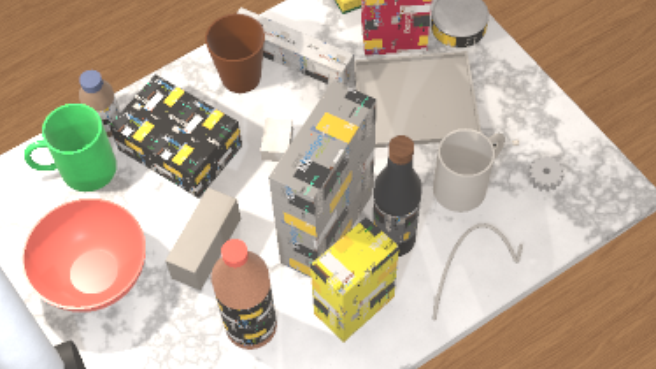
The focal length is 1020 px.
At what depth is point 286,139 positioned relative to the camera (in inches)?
57.45

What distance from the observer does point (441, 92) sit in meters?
1.522

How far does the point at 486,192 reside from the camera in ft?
4.719

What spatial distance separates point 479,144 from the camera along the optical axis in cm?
139.4

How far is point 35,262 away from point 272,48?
467 millimetres

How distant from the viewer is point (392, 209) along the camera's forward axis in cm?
127.9

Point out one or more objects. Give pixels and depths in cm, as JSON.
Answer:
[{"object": "bottle", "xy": [99, 97], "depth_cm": 142.6}, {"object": "box", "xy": [325, 176], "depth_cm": 119.1}, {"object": "can", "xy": [458, 20], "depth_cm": 154.8}]

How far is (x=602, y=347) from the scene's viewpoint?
2.314m

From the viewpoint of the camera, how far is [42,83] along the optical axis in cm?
271.9

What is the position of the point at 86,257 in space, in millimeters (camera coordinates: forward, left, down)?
(1394, 330, 100)

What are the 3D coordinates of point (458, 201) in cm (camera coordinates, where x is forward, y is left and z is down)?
(139.7, -17.8, 2.3)

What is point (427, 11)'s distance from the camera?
4.872 feet
